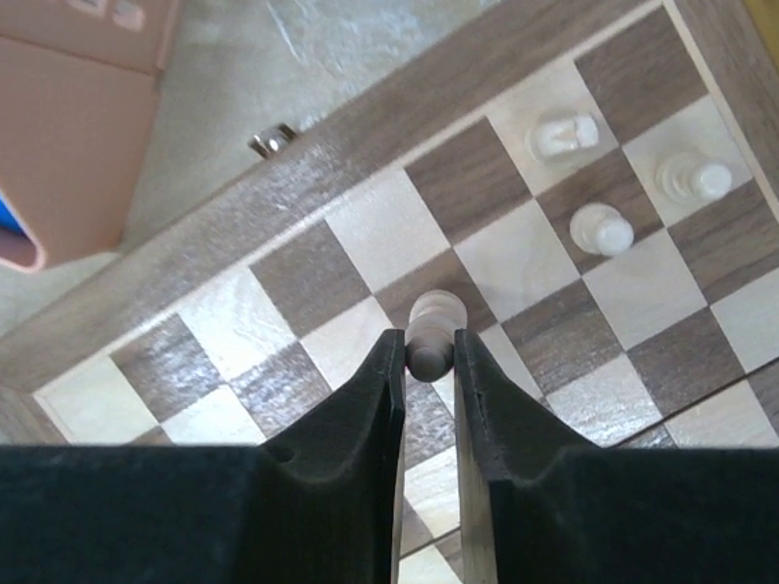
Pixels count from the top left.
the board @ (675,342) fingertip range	0.093 m.
